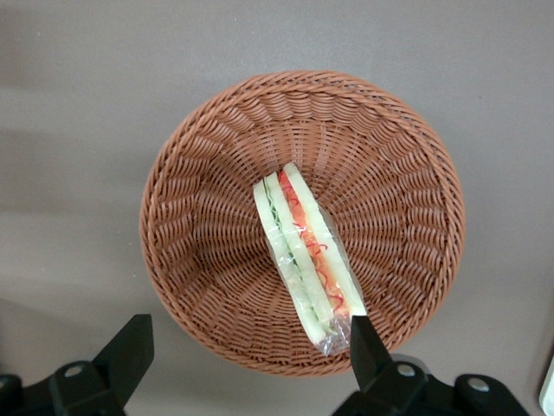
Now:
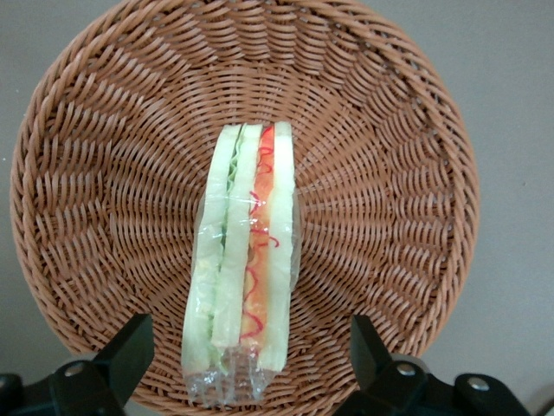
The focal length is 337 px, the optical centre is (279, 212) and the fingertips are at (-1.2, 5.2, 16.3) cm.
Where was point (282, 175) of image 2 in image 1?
[306, 201]
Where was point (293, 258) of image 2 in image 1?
[340, 250]
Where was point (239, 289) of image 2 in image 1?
[318, 285]
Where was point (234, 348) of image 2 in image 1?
[333, 319]
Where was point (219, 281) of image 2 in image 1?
[305, 287]
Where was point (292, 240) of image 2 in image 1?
[333, 240]
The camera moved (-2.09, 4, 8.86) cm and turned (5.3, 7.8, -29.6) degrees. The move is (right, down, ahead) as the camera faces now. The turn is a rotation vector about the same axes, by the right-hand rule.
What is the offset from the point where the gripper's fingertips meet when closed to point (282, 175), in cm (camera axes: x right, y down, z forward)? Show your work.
In image 1: (306, 201)
Lens distortion: small
Without the rotation = (306, 201) rotated by (-5.3, -7.8, 29.6) degrees = (256, 234)
Shift in y = 234 − 175 = 59 px
Pixels from centre = 234 − 212 = 22 px
Depth = (focal length × move down − pixels from centre × move ahead) ÷ shift = (337 × 4 − 22 × 8.86) ÷ 59 = (1348 − 194.92) ÷ 59 = 1153.08 ÷ 59 = 19.5 cm
Right of the camera = (x − centre x) × depth ÷ focal length = (282 − 279) × 19.5 ÷ 337 = 0.2 cm
Down from the camera = (y − centre y) × depth ÷ focal length = (175 − 212) × 19.5 ÷ 337 = -2.1 cm
Offset = (right, down, depth) − fingertips = (0.2, -2.1, 19.5) − (-1.2, 5.2, 16.3) = (1.4, -7.3, 3.2) cm
Between the fingers? no
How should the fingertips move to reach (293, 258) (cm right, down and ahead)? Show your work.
In image 1: (340, 250)
Lens distortion: small
Without the rotation = (340, 250) rotated by (-5.3, -7.8, 29.6) degrees = (261, 294)
Shift in y = 294 − 258 = 36 px
Pixels from centre = 294 − 212 = 82 px
Depth = (focal length × move down − pixels from centre × move ahead) ÷ shift = (337 × 4 − 82 × 8.86) ÷ 36 = (1348 − 726.52) ÷ 36 = 621.48 ÷ 36 = 17.3 cm
Right of the camera = (x − centre x) × depth ÷ focal length = (293 − 279) × 17.3 ÷ 337 = 0.7 cm
Down from the camera = (y − centre y) × depth ÷ focal length = (258 − 212) × 17.3 ÷ 337 = 2.4 cm
Offset = (right, down, depth) − fingertips = (0.7, 2.4, 17.3) − (-1.2, 5.2, 16.3) = (1.9, -2.8, 1.0) cm
Between the fingers? no
